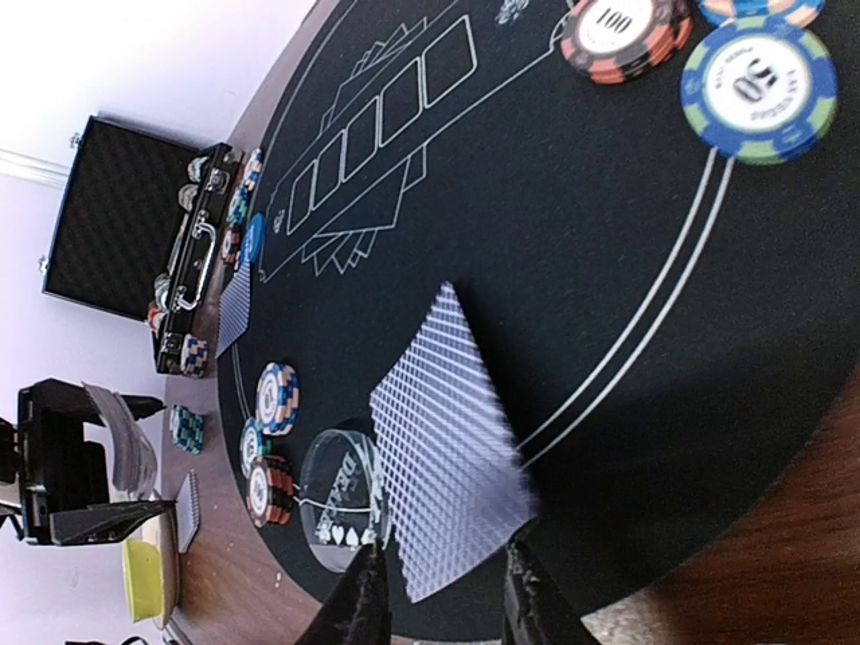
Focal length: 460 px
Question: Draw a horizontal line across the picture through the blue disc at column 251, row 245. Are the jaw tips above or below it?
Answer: In the picture, the jaw tips are below the blue disc at column 251, row 245.

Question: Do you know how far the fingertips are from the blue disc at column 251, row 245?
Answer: That's about 315 mm.

